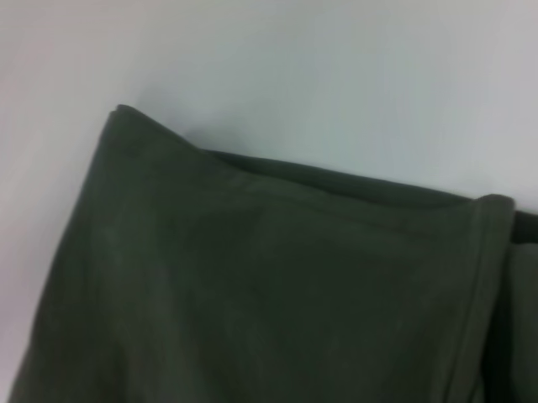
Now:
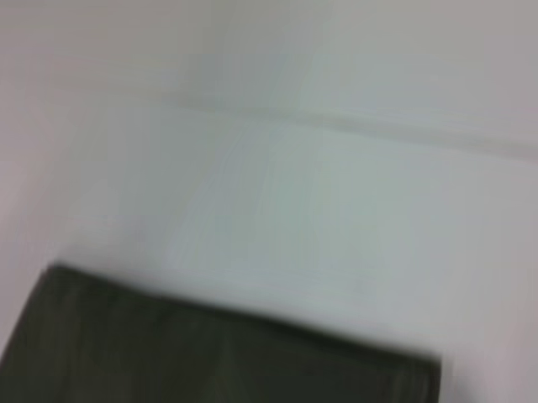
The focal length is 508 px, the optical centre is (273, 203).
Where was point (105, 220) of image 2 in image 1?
[246, 83]
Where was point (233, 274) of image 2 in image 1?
[417, 143]
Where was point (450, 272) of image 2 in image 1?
out of view
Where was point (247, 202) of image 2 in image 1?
[432, 49]
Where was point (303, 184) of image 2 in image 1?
[515, 18]
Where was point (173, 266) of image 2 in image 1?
[335, 135]
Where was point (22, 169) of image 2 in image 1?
[146, 29]
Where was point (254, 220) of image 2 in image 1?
[443, 71]
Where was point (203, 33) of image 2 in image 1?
out of view
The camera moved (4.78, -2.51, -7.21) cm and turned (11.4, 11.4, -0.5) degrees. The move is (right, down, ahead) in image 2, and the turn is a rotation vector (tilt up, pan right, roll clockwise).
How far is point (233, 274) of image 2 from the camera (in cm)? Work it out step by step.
Same point in image 1: (417, 143)
Lens distortion: small
With the camera's turn undone = (417, 143) rotated by (-11.4, -11.4, 0.5) degrees = (312, 246)
Shift in x = 312 - 233 = 79 px
Pixels from centre = 312 - 273 = 39 px
Depth = (focal length * move right - pixels from centre * move ahead) / shift = (508 * 4.78 - 39 * (-7.21)) / 79 = (2428.24 - (-281.19)) / 79 = 2709.43 / 79 = 34.3 cm
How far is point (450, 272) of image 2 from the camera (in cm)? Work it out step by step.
Same point in image 1: out of view, so can't triangulate
Estimated depth ~ 32.0 cm
